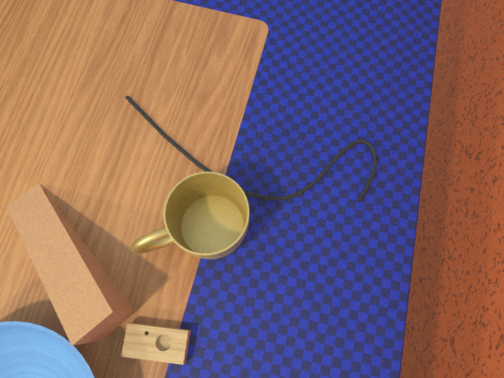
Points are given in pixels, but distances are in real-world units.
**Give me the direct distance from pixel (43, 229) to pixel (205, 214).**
165 mm

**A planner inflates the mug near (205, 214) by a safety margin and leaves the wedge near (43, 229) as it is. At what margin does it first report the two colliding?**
39 mm

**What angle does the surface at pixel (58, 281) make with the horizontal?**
22 deg

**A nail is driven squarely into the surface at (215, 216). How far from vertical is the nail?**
0 deg

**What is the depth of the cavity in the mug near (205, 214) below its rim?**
64 mm

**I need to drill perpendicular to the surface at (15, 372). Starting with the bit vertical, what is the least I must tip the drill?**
29 deg

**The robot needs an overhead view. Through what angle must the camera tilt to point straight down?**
16 deg

